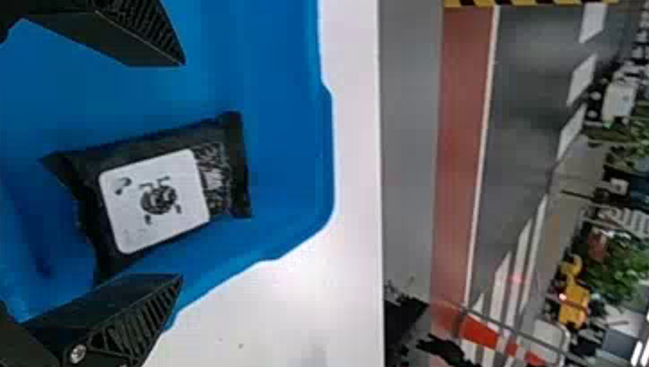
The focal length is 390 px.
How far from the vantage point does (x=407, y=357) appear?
6.459 feet

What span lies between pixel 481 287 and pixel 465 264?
2.874ft

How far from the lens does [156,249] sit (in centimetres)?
28.8

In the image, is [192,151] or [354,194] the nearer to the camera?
[192,151]

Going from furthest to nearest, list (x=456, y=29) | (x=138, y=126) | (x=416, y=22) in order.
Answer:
(x=456, y=29) → (x=416, y=22) → (x=138, y=126)

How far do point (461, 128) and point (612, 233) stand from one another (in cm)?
989.7

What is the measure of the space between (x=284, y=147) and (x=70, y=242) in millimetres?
170

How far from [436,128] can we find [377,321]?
6.555ft

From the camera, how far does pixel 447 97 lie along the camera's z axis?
8.163 feet

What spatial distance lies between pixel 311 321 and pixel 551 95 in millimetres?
5454

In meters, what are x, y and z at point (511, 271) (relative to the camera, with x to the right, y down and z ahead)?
(2.561, 1.201, 5.332)

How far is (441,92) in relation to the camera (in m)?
2.423

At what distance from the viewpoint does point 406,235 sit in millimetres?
2476

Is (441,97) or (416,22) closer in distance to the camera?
(416,22)

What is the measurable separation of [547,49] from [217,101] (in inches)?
192.61

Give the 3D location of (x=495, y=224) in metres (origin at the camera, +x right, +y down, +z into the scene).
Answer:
(1.830, 0.439, 4.158)

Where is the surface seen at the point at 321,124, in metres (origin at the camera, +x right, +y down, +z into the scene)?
(-0.002, -0.048, 0.315)

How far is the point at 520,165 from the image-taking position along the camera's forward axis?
175.94 inches

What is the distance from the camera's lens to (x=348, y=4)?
41.2 centimetres

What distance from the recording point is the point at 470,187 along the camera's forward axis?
10.713ft

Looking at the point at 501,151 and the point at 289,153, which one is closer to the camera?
the point at 289,153

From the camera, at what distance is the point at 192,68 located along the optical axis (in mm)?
298

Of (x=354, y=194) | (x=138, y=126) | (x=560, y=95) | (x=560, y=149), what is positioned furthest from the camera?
(x=560, y=149)
